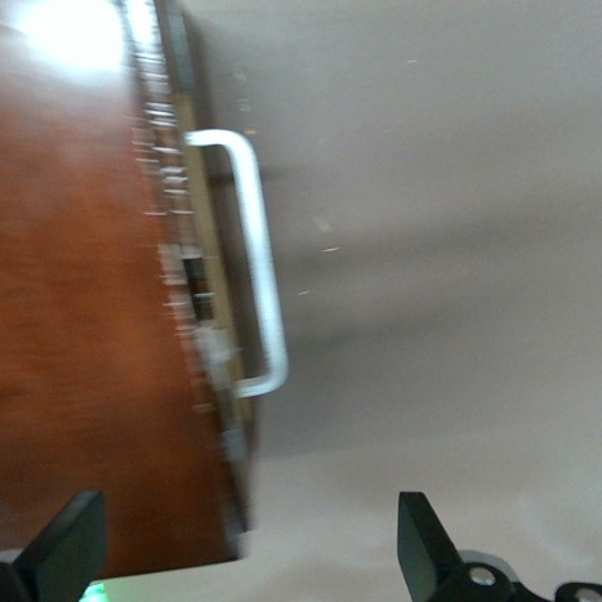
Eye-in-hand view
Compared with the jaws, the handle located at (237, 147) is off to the left.
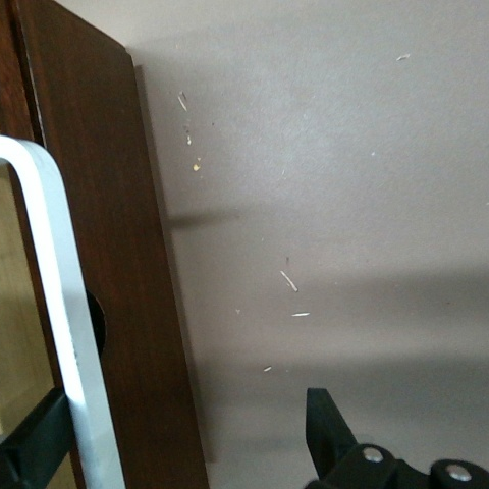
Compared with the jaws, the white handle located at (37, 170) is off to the left.
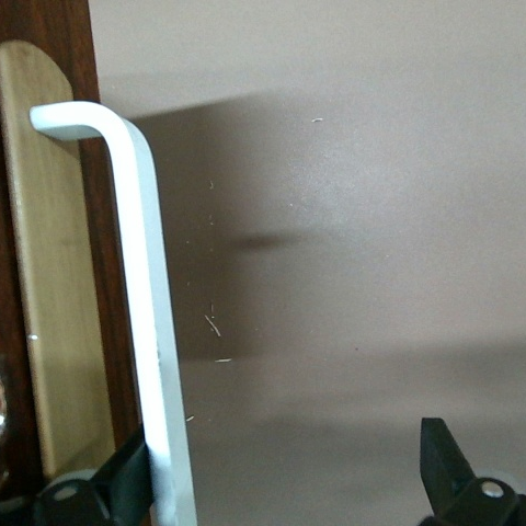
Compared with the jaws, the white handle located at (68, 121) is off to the left.
